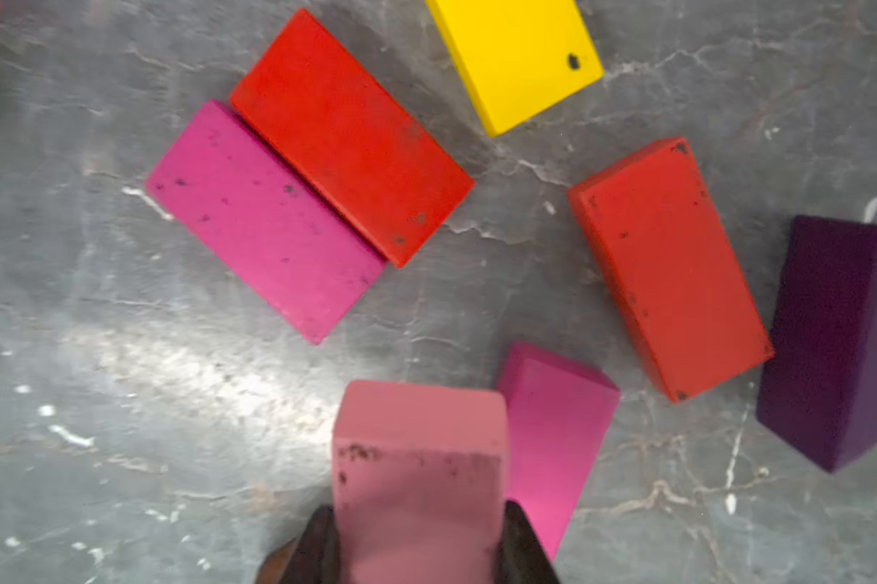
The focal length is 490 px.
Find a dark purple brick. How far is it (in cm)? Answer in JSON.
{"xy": [875, 356], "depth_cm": 11.5}
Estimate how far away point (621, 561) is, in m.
0.155
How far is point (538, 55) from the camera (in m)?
0.120
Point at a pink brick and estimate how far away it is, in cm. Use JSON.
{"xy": [561, 399], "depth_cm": 13.2}
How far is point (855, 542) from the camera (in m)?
0.152
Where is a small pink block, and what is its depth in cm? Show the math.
Position in the image: (223, 184)
Endpoints: (177, 140), (353, 305)
Span in pixels = sqrt((353 - 177)^2 + (305 - 140)^2) = 241 px
Real span ≈ 6.0 cm
Distance = focal length * real span / span in pixels = 490 * 6.0 / 241 = 12.2 cm
